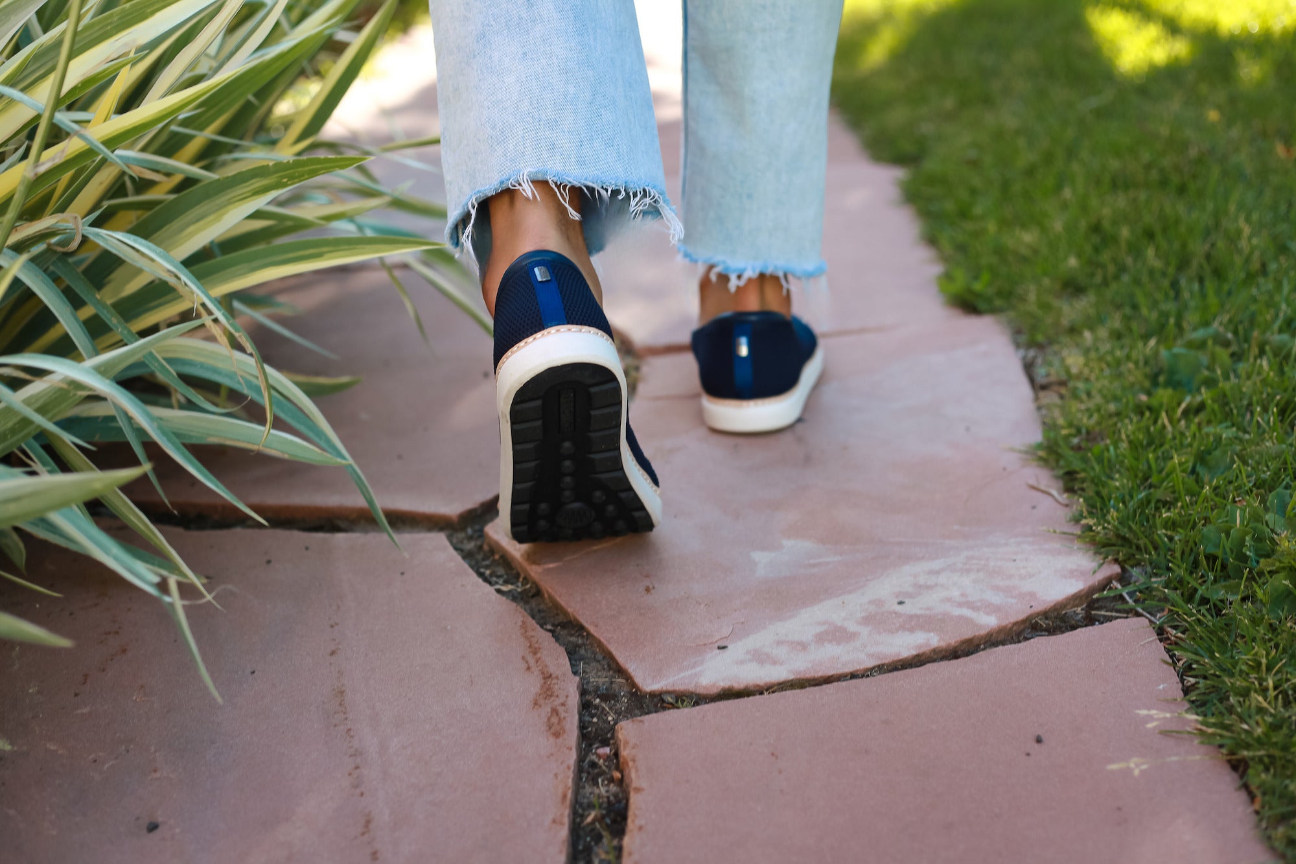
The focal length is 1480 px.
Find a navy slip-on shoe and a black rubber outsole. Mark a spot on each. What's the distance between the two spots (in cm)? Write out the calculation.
Navy slip-on shoe: pixel (562, 413), depth ≈ 90.7 cm
Black rubber outsole: pixel (570, 458), depth ≈ 93.0 cm
Offset in the image plane ≈ 2.8 cm
Depth offset = 93.0 − 90.7 = 2.3 cm
Distance = √(offset in the image plane² + depth offset²) = √(2.8² + 2.3²) = 3.6 cm
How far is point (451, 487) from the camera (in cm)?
113.1
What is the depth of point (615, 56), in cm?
93.1
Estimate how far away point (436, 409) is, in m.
1.257
